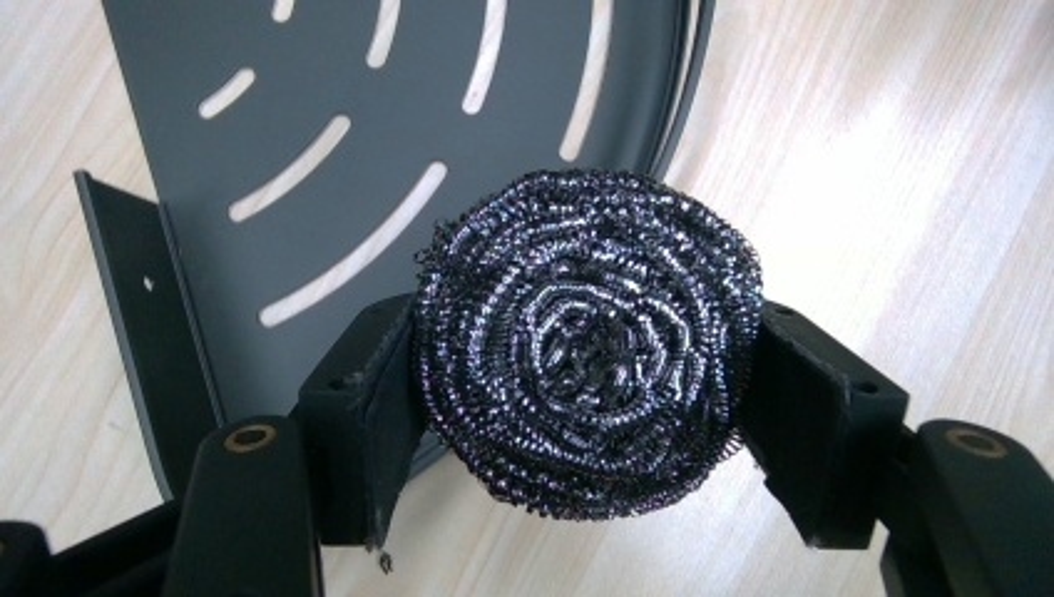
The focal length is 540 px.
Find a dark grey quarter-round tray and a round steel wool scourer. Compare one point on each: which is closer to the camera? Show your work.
Dark grey quarter-round tray: at (200, 267), depth ≈ 19.8 cm
Round steel wool scourer: at (587, 312), depth ≈ 7.2 cm
Depths: 7.2 < 19.8
Closer to the camera: round steel wool scourer
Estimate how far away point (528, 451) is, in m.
0.073
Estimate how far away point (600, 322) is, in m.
0.072
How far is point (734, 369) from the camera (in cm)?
7.7
